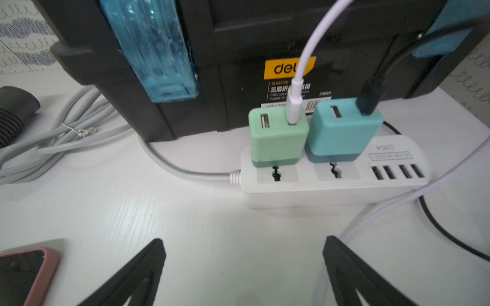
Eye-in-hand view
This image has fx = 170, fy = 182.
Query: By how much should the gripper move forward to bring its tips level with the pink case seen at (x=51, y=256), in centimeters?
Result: 2.8
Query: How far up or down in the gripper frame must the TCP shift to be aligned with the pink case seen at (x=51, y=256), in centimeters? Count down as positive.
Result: 5.2
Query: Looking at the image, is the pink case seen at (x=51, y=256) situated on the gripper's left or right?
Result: left
